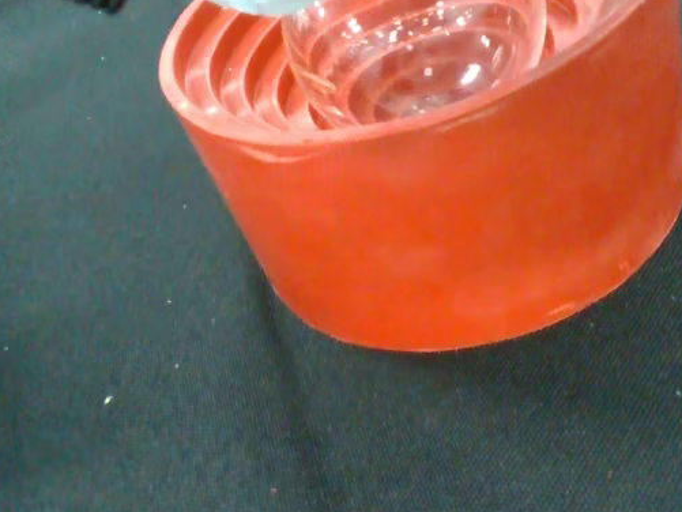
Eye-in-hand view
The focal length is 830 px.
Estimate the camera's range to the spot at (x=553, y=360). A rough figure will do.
0.14 metres
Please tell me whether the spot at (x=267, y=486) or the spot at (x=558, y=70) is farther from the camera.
The spot at (x=267, y=486)
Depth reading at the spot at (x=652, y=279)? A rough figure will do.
0.15 metres
